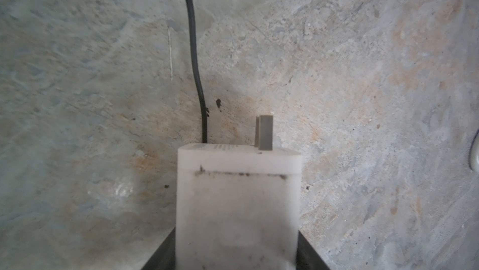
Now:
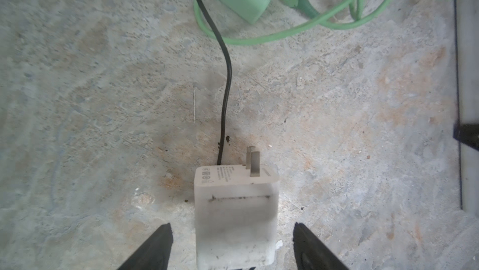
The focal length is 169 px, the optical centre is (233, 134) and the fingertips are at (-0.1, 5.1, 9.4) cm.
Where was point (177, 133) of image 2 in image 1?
[148, 94]
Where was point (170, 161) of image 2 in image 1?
[141, 133]
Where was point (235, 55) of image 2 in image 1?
out of view
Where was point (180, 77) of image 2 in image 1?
[147, 11]
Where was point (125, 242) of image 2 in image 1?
[83, 246]
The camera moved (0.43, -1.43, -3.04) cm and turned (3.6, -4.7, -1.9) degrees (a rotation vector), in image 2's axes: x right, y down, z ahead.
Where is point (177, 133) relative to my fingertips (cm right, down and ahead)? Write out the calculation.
Match in image 1: (148, 94)
Lens distortion: small
Without the rotation = (148, 94) rotated by (-3.6, 4.7, 1.9) degrees = (167, 104)
Shift in y = 104 - 133 = -29 px
Pixels from centre = 104 - 134 = -30 px
Depth = (focal length · move down - pixels from centre · move ahead) / shift = (169 · (-1.43) - (-30) · (-3.04)) / (-29) = (-241.67 - 91.2) / (-29) = -332.87 / (-29) = 11.5 cm
Right of the camera = (x - centre x) · depth / focal length = (177 - 233) · 11.5 / 169 = -3.8 cm
Down from the camera = (y - centre y) · depth / focal length = (133 - 134) · 11.5 / 169 = -0.1 cm
From the fingertips = (right, down, depth) - fingertips = (-3.8, -0.1, 11.5) - (-0.1, 5.1, 9.4) = (-3.7, -5.2, 2.1) cm
Between the fingers? no
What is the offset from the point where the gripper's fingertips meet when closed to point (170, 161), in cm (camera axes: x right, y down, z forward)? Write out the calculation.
Match in image 1: (141, 133)
Lens distortion: small, but non-square pixels can throw off triangulation
Estimated depth ≈ 12.3 cm
Right of the camera ≈ -4.5 cm
Down from the camera ≈ 1.8 cm
From the fingertips = (right, down, depth) - fingertips = (-4.5, 1.8, 12.3) - (-0.1, 5.1, 9.4) = (-4.4, -3.3, 2.9) cm
Between the fingers? no
